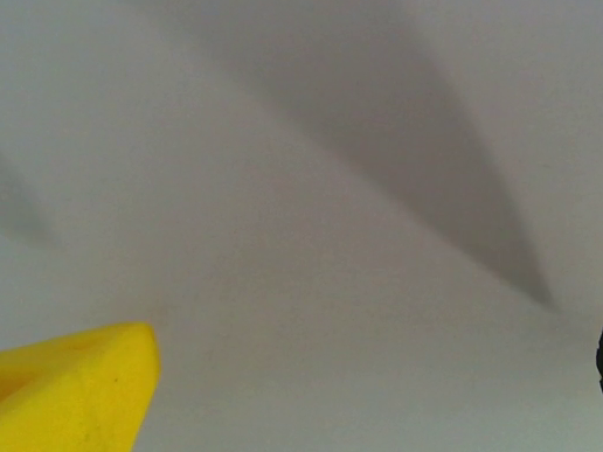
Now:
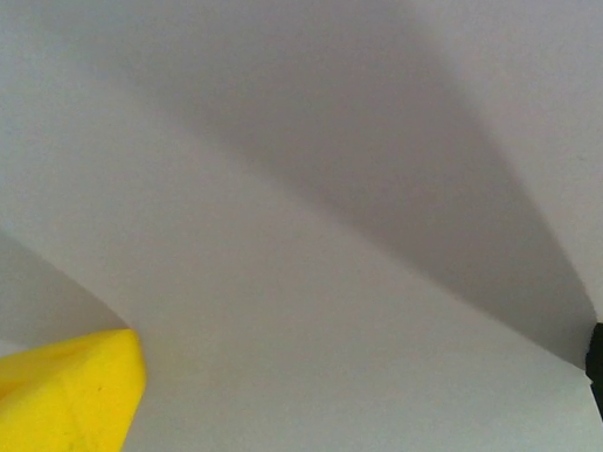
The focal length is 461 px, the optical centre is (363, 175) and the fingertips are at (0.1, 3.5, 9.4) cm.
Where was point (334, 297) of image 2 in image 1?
[324, 276]
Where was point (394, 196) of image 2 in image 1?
[381, 187]
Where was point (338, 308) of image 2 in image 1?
[327, 288]
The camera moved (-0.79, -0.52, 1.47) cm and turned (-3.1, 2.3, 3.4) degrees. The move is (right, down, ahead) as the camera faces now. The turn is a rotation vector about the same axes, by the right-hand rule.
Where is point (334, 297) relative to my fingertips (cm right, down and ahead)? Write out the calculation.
In image 1: (324, 276)
Lens distortion: small
With the camera's turn undone = (324, 276) rotated by (3.1, -2.3, -3.4) degrees = (311, 253)
Parallax in y = 253 - 297 = -44 px
Pixels from centre = 253 - 175 = 78 px
Depth = (focal length * move down - pixels from centre * move ahead) / parallax = (461 * (-0.52) - 78 * 1.47) / (-44) = (-239.72 - 114.66) / (-44) = -354.38 / (-44) = 8.1 cm
Right of the camera = (x - centre x) * depth / focal length = (334 - 363) * 8.1 / 461 = -0.5 cm
Down from the camera = (y - centre y) * depth / focal length = (297 - 175) * 8.1 / 461 = 2.1 cm
Offset = (right, down, depth) - fingertips = (-0.5, 2.1, 8.1) - (0.1, 3.5, 9.4) = (-0.6, -1.4, -1.3) cm
If I closed now, would that point be between the fingertips? maybe
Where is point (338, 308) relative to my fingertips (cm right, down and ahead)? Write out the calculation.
In image 1: (327, 288)
Lens distortion: small
With the camera's turn undone = (327, 288) rotated by (3.1, -2.3, -3.4) degrees = (315, 265)
Parallax in y = 265 - 308 = -43 px
Pixels from centre = 265 - 175 = 90 px
Depth = (focal length * move down - pixels from centre * move ahead) / parallax = (461 * (-0.52) - 90 * 1.47) / (-43) = (-239.72 - 132.3) / (-43) = -372.02 / (-43) = 8.7 cm
Right of the camera = (x - centre x) * depth / focal length = (338 - 363) * 8.7 / 461 = -0.5 cm
Down from the camera = (y - centre y) * depth / focal length = (308 - 175) * 8.7 / 461 = 2.5 cm
Offset = (right, down, depth) - fingertips = (-0.5, 2.5, 8.7) - (0.1, 3.5, 9.4) = (-0.6, -1.0, -0.7) cm
If I closed now, would that point be between the fingertips? maybe
